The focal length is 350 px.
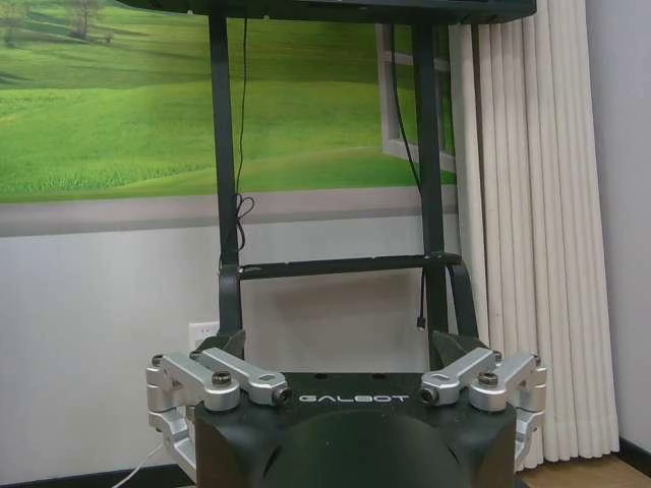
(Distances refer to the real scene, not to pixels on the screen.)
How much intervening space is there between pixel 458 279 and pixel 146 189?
28.35 inches

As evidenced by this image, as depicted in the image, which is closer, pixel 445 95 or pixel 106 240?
pixel 106 240

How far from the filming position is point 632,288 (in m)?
0.805

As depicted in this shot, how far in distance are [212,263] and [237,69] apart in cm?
46.7

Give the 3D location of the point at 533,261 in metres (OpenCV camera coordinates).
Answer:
(0.493, 0.078, 0.820)

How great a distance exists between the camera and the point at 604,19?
833 millimetres

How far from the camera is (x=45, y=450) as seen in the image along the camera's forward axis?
793 mm

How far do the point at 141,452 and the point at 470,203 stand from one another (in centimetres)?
96.6

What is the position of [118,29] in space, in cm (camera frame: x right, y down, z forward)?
(-47.2, -45.8, 80.7)

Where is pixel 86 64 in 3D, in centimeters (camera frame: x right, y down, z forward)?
(-53.9, -37.5, 79.9)

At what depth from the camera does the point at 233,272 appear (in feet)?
2.248

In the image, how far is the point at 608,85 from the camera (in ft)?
2.718

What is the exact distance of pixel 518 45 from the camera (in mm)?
819

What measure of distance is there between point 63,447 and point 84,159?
0.663m

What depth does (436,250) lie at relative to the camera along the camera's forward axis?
0.813 m

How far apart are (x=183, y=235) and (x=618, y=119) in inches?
41.32

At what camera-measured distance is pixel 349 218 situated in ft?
2.892

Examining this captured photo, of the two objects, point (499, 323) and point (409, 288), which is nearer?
point (499, 323)

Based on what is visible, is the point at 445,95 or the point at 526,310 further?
the point at 445,95

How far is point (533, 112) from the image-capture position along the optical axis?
0.821m

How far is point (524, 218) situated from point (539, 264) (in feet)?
0.379
